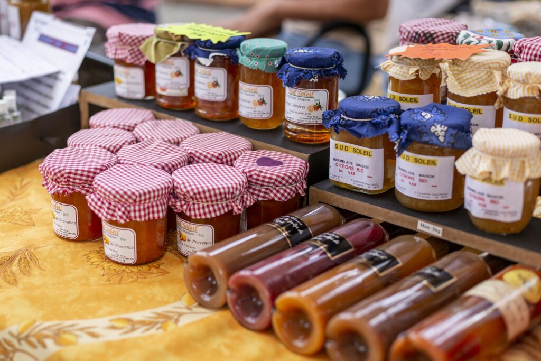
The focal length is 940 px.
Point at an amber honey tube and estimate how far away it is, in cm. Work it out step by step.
Position in the image: (346, 289)
Opposite edges: (275, 332), (437, 239)
Apparent span = sqrt((437 - 275)^2 + (332 - 239)^2) = 187 px
Physical span ≈ 18.8 cm
Distance = focal length * physical span / apparent span = 940 * 18.8 / 187 = 94.5 cm
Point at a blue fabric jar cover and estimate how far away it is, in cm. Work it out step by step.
Position in the image: (365, 117)
Opposite edges: (322, 116), (399, 117)
Apparent span = sqrt((399 - 322)^2 + (117 - 116)^2) = 77 px
Physical span ≈ 8.7 cm
Distance = focal length * physical span / apparent span = 940 * 8.7 / 77 = 106.2 cm
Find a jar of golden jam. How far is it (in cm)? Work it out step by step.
Position in the image: (431, 157)
Opposite edges: (425, 211), (438, 104)
Apparent span = sqrt((438 - 425)^2 + (211 - 104)^2) = 108 px
Physical span ≈ 11.7 cm
Distance = focal length * physical span / apparent span = 940 * 11.7 / 108 = 101.8 cm
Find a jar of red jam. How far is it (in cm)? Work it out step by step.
Position in the image: (132, 211)
Opposite edges: (129, 165), (136, 264)
Apparent span = sqrt((136 - 129)^2 + (264 - 165)^2) = 99 px
Physical span ≈ 11.2 cm
Distance = focal length * physical span / apparent span = 940 * 11.2 / 99 = 106.3 cm
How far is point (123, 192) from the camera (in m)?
1.039
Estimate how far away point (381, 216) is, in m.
1.079
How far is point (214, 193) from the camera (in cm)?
105.9
